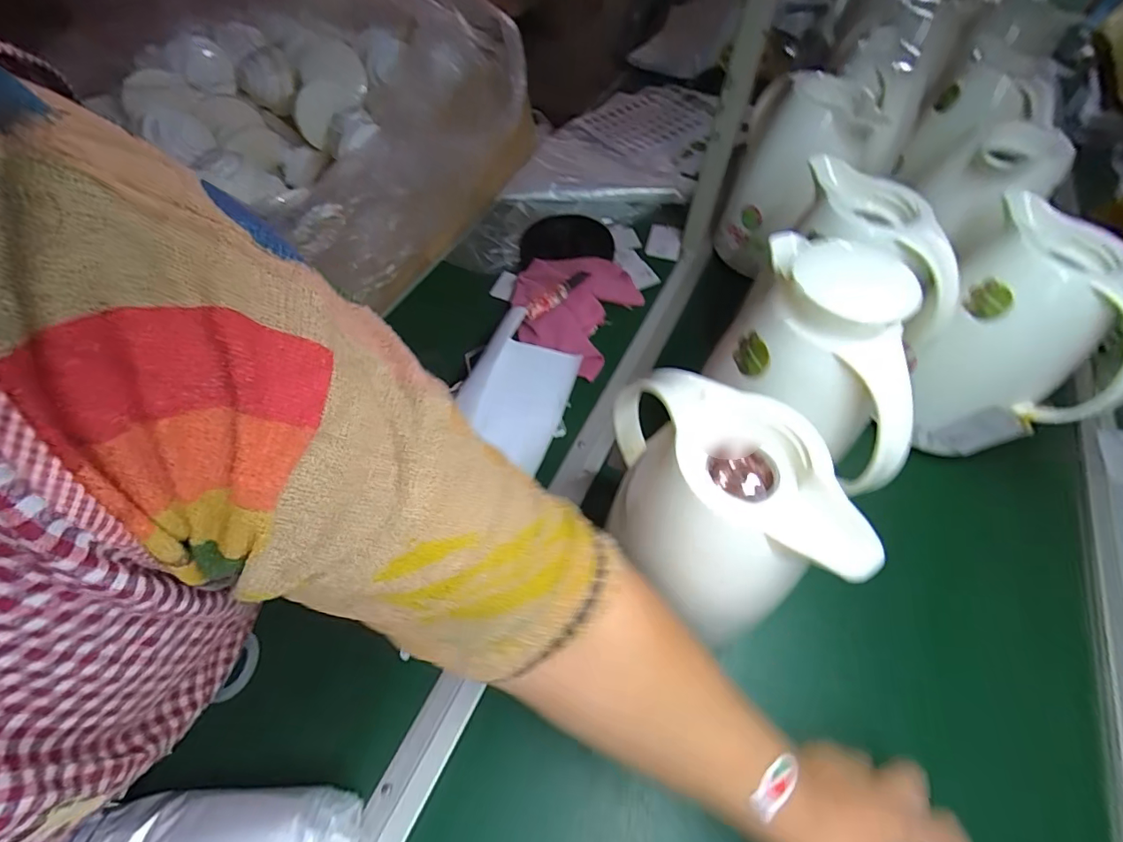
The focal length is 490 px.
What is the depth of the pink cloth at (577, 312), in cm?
67.8
